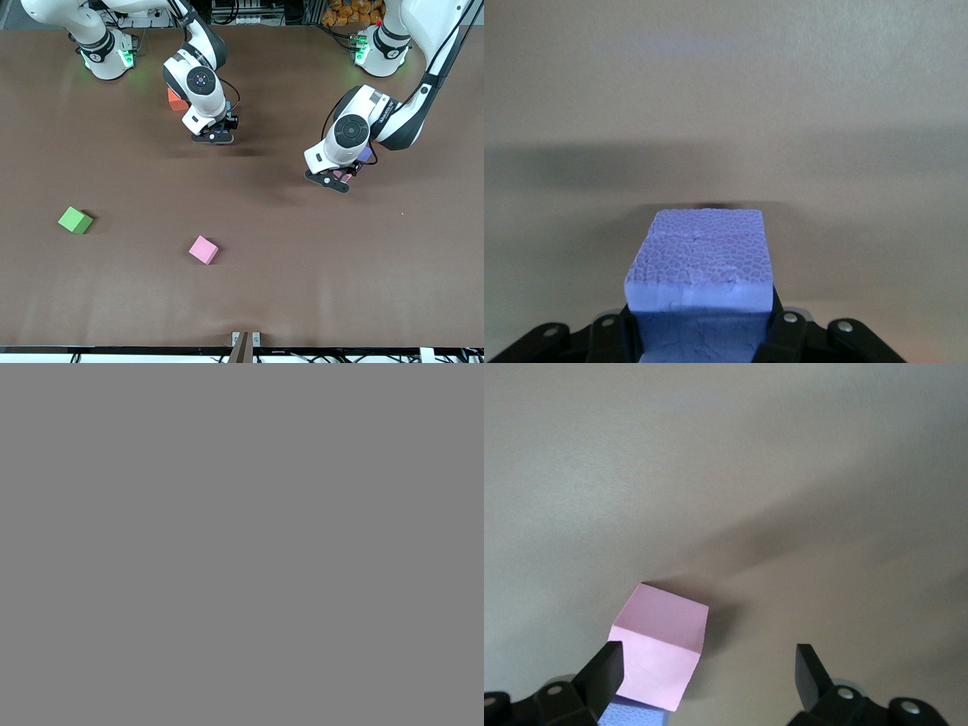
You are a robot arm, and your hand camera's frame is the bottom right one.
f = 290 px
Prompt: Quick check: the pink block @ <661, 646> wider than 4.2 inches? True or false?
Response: false

